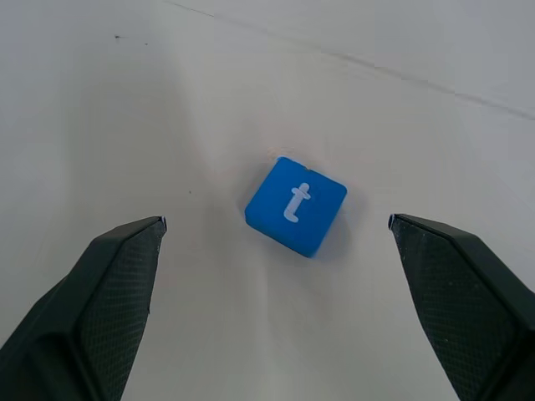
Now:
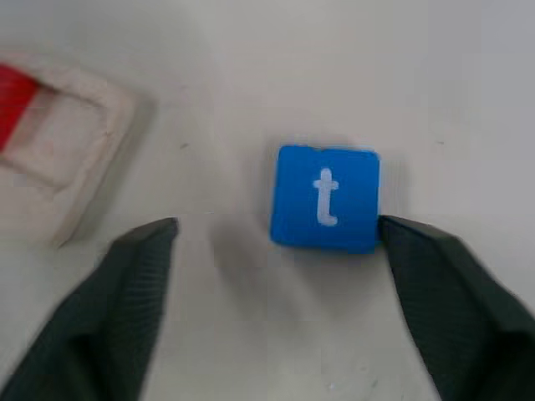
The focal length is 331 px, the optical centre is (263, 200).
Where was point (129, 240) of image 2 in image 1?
on the gripper
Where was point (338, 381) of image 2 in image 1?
out of view
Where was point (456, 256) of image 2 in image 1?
on the gripper
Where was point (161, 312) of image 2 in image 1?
on the gripper
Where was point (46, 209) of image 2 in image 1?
out of view
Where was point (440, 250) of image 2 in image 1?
on the gripper
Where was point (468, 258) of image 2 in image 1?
on the gripper
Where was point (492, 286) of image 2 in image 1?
on the gripper
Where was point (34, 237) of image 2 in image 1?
out of view
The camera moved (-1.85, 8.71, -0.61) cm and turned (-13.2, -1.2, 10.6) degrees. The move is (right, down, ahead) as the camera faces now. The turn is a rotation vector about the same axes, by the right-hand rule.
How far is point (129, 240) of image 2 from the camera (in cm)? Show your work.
Match in image 1: it moves with the camera, so can't triangulate
Depth by eye ≈ 7.5 cm
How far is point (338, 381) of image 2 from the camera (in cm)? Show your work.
Match in image 1: out of view, so can't triangulate
Depth by eye ≈ 11.1 cm
